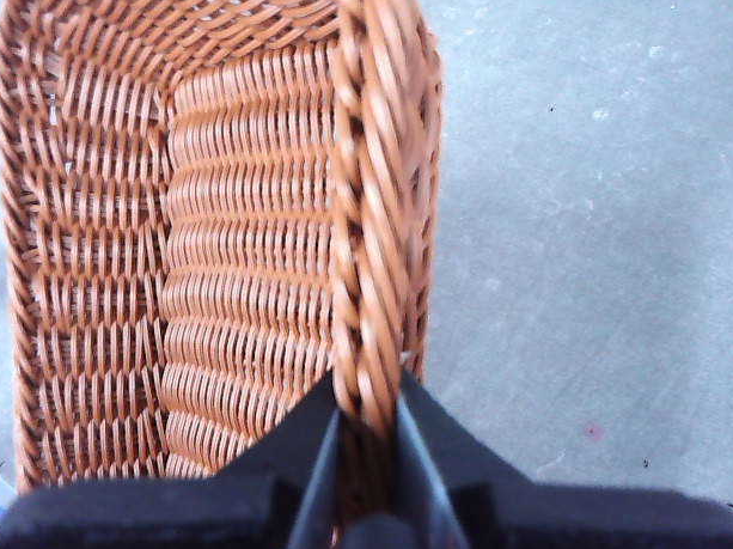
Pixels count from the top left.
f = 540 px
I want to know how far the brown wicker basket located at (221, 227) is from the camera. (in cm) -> 23.6
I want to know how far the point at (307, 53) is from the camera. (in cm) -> 21.2
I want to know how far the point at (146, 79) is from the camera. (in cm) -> 25.3
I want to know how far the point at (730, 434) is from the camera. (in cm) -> 34.9
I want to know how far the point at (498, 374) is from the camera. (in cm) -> 39.2
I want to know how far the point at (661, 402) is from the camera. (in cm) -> 36.4
